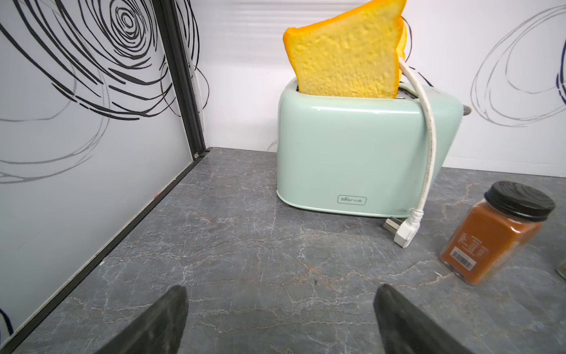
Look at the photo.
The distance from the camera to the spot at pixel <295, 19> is 40.0 cm.
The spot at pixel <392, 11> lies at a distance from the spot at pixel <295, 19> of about 28.1 cm.
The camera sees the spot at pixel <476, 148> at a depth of 46.1 cm.
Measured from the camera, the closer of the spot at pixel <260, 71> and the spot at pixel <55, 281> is the spot at pixel <55, 281>.
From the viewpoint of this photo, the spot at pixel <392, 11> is 17.8 cm away.
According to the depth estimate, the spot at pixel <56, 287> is 24.7 cm from the camera.
